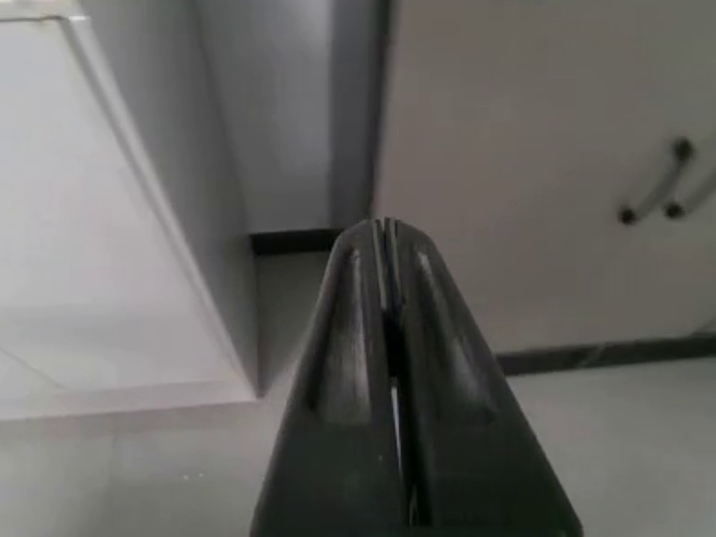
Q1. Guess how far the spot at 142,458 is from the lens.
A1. 1.067 m

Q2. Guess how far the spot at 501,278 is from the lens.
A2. 0.817 m

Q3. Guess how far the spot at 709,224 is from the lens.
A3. 0.767 m

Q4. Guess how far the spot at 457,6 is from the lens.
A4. 0.390 m

